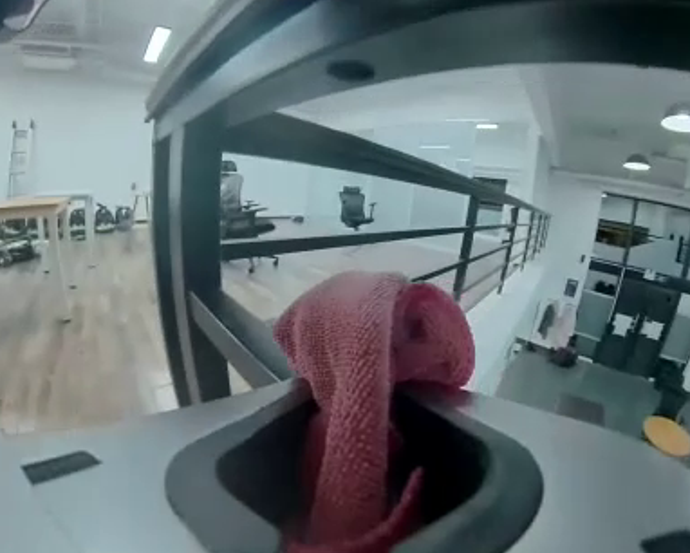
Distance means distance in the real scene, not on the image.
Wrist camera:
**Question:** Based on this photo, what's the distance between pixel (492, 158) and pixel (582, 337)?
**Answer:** Estimated: 5.74 metres.

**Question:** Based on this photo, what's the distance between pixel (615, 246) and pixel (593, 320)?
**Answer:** Estimated: 2.11 metres.

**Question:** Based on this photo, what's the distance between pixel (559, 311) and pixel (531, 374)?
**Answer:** Estimated: 1.93 metres.

